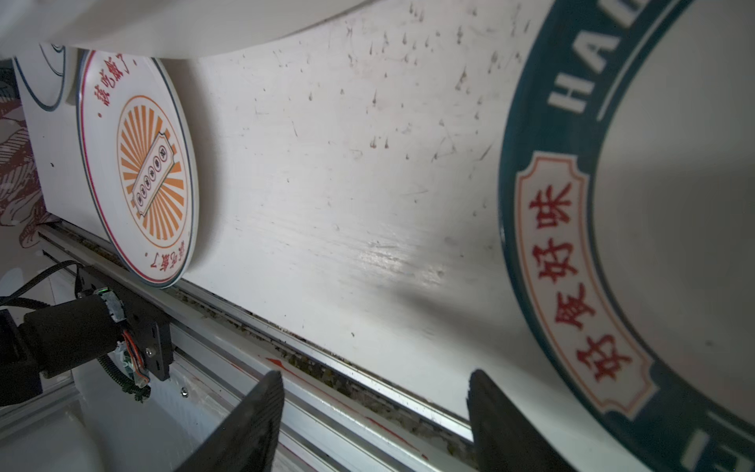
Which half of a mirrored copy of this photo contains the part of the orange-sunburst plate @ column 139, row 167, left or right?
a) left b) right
b
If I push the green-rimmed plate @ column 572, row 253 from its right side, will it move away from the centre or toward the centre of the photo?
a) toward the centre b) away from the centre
a
